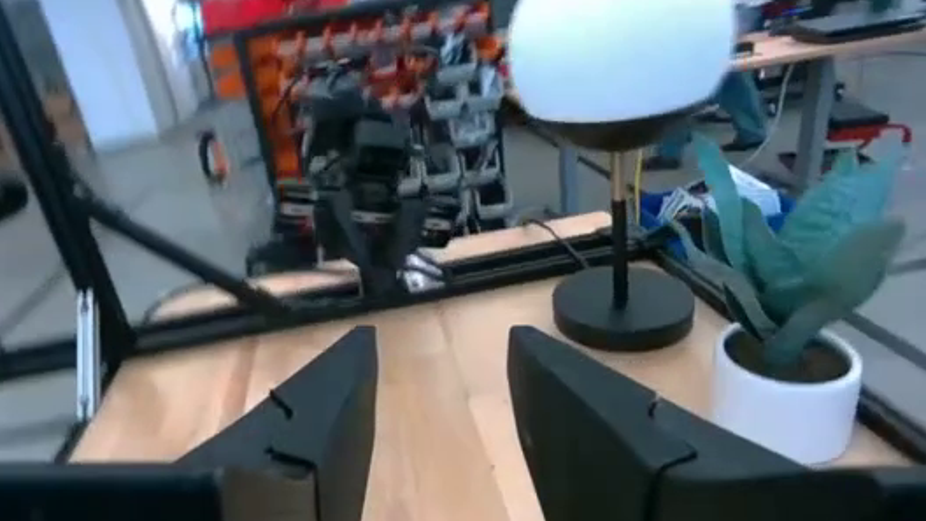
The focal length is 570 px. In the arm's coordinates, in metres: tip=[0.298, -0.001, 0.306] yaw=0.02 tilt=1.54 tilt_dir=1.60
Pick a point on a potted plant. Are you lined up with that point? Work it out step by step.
Potted plant: pixel (800, 274)
Where the gripper would land if lowered vertically: below the image
Gap right in the image ≈ 0.250 m
Gap up in the image ≈ 0.257 m
Image right, in the arm's axes = (cos(yaw), sin(yaw)) = (cos(0.02), sin(0.02)) = (1.000, 0.020)
Image up, in the arm's axes = (-sin(yaw), cos(yaw)) = (-0.020, 1.000)
Move = gap right * image right + gap up * image up = 0.250 * (1.000, 0.020) + 0.257 * (-0.020, 1.000) = (0.245, 0.262) m
New position = tip + move = (0.298, -0.001) + (0.245, 0.262) = (0.543, 0.261) m
Length of the move = sqrt(0.245^2 + 0.262^2) = 0.359 m
Lined up (within 0.02 m)? 0.359 >= 0.02, so no
